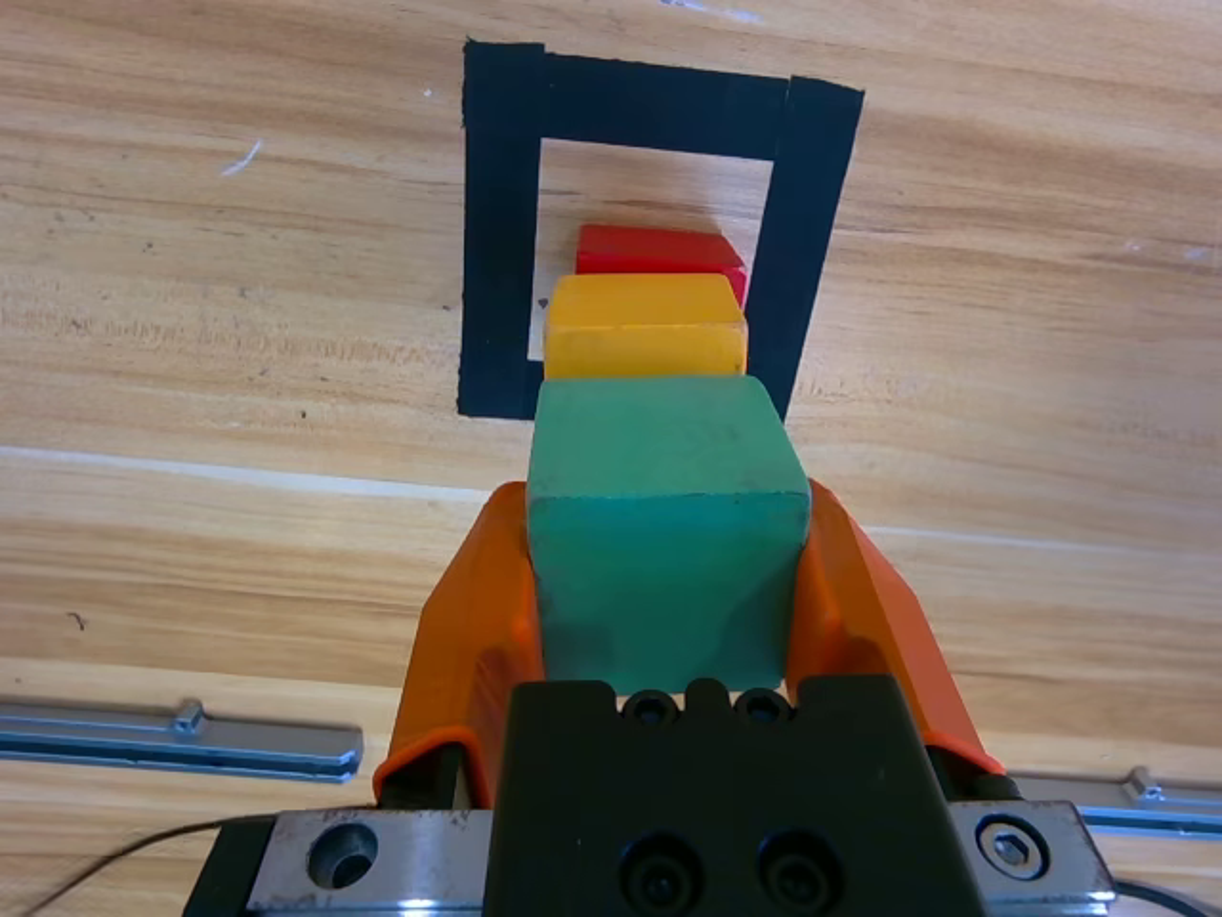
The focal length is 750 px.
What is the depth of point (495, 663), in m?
0.10
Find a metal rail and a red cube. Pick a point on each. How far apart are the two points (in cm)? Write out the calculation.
Metal rail: at (172, 738), depth ≈ 28.4 cm
Red cube: at (657, 253), depth ≈ 18.6 cm
Offset in the image plane ≈ 23.8 cm
Depth offset = 28.4 - 18.6 = 9.8 cm
Distance = √(offset in the image plane² + depth offset²) = √(23.8² + 9.8²) = 25.7 cm
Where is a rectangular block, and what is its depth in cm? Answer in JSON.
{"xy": [646, 329], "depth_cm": 13.7}
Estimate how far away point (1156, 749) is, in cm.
30.8
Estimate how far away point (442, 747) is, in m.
0.09
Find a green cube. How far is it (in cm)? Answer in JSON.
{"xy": [657, 526], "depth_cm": 11.1}
